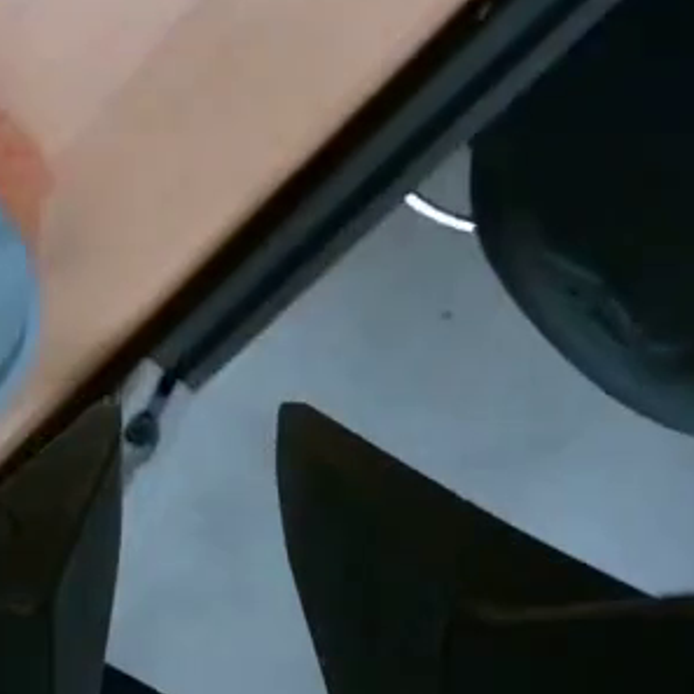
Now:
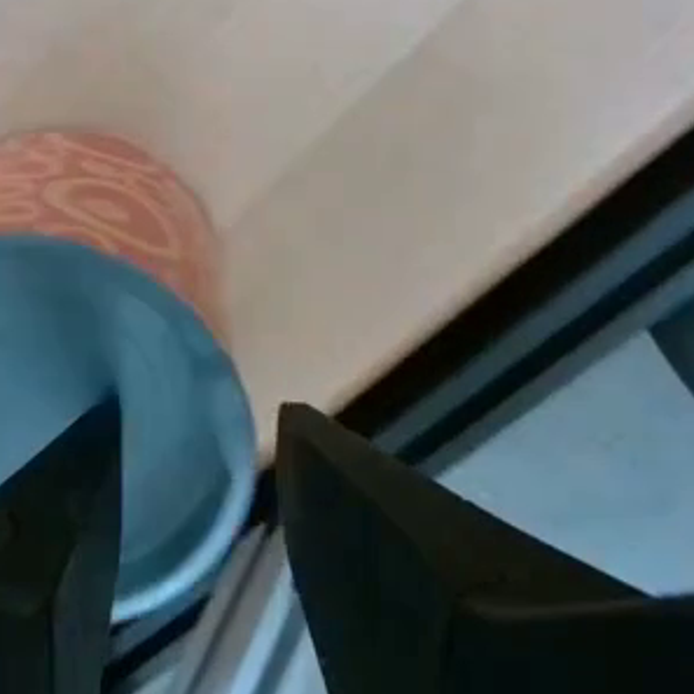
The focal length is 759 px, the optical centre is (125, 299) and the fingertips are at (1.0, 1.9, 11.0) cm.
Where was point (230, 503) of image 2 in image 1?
[22, 351]
